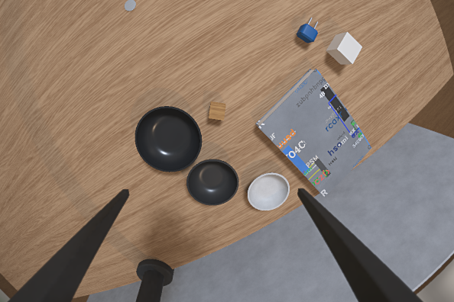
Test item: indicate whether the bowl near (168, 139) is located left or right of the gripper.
left
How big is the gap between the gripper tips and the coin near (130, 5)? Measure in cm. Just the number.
35.3
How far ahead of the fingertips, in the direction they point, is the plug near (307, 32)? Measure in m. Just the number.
0.238
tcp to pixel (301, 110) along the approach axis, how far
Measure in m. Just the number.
0.242
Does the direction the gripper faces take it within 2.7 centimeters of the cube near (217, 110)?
yep
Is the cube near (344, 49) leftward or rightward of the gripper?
right
